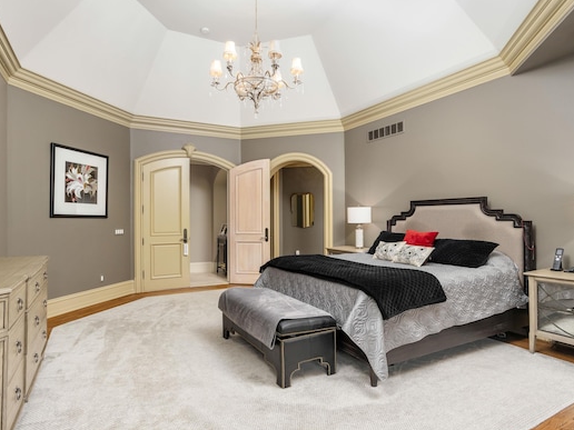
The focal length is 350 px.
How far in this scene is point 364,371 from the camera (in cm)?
277

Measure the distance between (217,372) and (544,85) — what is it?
4.12 m

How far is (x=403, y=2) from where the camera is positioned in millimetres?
4106

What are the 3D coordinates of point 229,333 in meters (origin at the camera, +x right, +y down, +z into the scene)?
(-0.59, 1.22, 3.58)

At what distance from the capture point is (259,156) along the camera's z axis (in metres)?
6.66

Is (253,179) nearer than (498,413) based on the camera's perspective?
No

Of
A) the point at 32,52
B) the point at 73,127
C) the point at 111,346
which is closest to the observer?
the point at 111,346

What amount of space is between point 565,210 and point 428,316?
1863 millimetres

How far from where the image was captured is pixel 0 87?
367cm

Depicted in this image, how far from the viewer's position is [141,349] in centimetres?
322

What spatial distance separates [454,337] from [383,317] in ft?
3.08

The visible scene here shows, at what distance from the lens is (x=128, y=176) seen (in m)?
5.76

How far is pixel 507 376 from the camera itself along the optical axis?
2707 millimetres

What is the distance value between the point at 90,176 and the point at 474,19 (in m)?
5.20

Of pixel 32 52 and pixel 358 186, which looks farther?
pixel 358 186

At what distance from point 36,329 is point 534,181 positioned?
468 cm

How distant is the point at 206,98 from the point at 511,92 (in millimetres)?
4492

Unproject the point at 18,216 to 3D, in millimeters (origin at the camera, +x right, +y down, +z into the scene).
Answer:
(-3146, 14, 4031)

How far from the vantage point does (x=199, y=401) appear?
90.7 inches

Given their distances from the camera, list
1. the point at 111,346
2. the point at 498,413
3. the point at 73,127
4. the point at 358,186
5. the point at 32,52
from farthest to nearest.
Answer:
the point at 358,186
the point at 73,127
the point at 32,52
the point at 111,346
the point at 498,413

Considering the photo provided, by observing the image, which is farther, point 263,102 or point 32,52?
point 263,102

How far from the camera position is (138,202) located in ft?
19.1

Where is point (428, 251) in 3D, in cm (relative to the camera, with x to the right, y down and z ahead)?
(151, 39, 378)
